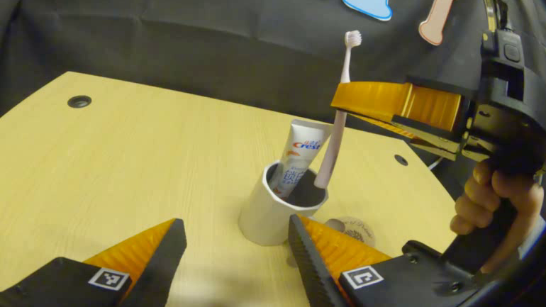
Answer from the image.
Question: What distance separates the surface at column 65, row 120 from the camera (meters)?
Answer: 0.309 m.

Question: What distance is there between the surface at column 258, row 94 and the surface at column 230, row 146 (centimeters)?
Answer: 27.6 cm.

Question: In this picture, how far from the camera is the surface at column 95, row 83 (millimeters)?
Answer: 448 mm.

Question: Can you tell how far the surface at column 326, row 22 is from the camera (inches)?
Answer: 20.5 in.

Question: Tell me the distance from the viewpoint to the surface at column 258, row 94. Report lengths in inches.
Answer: 25.8 in.

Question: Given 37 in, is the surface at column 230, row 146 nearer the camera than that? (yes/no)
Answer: Yes.

